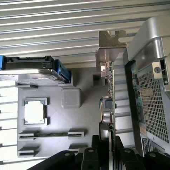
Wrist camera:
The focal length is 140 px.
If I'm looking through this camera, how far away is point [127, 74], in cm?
Close to 32.9 cm.
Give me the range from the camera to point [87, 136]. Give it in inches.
The depth is 12.9 in.
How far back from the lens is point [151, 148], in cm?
About 29.1 cm from the camera.
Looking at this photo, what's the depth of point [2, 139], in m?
Close to 0.348 m.
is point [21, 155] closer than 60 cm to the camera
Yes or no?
Yes.
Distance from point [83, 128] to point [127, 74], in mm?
My estimate is 168 mm.
